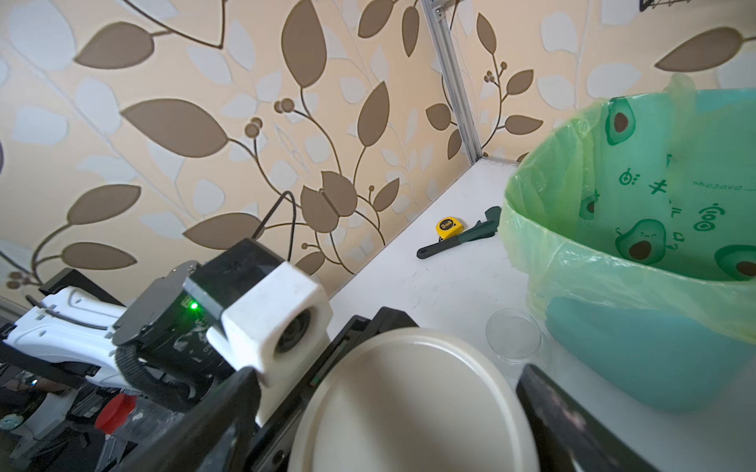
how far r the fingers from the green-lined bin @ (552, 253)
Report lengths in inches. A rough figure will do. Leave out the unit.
7

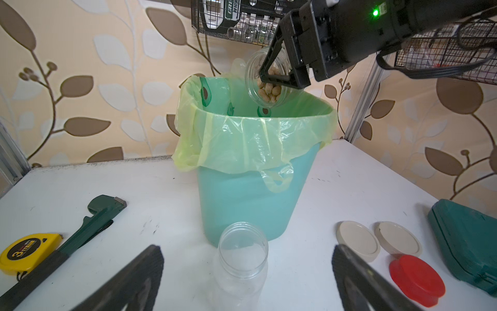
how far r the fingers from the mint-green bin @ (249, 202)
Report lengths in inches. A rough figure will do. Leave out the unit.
7

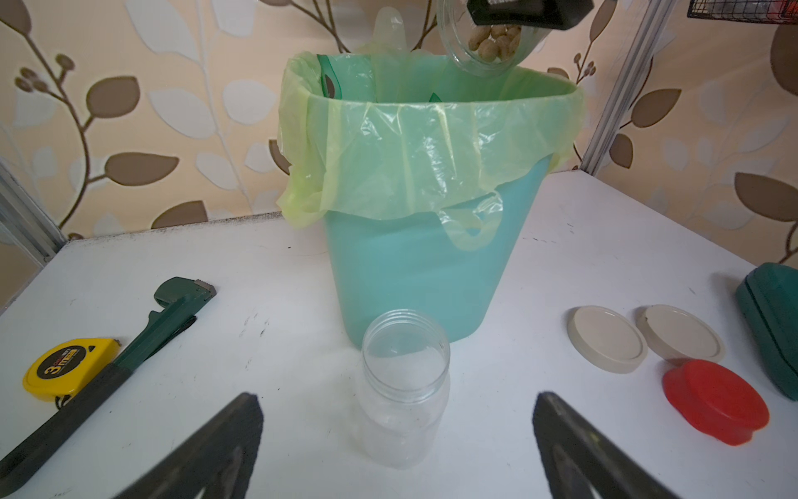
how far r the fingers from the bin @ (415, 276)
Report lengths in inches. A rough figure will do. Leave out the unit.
6

